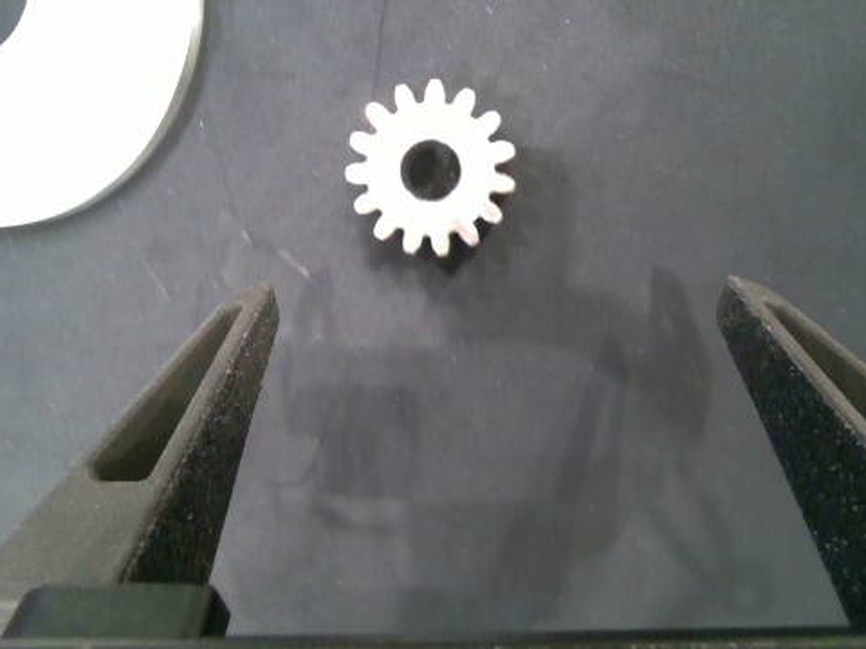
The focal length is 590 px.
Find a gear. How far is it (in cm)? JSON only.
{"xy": [428, 173], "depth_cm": 15.9}
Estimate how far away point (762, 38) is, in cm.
15.6
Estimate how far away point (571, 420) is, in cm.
18.4
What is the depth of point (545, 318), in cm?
17.6
